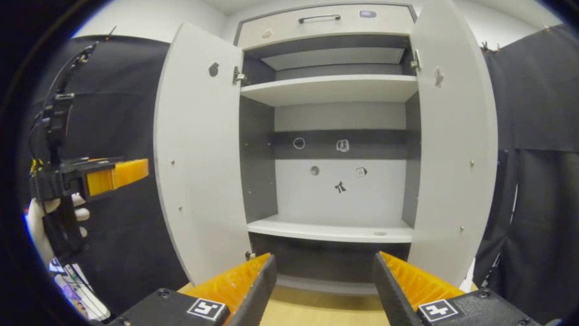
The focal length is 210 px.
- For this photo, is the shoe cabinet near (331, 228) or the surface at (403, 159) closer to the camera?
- the shoe cabinet near (331, 228)
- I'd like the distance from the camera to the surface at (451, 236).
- 21.8 centimeters
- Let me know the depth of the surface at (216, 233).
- 46.4 centimeters
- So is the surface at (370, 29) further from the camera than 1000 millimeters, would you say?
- no
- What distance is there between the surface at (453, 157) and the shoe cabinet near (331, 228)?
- 45.1 centimeters
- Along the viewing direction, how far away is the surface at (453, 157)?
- 23.7 centimeters
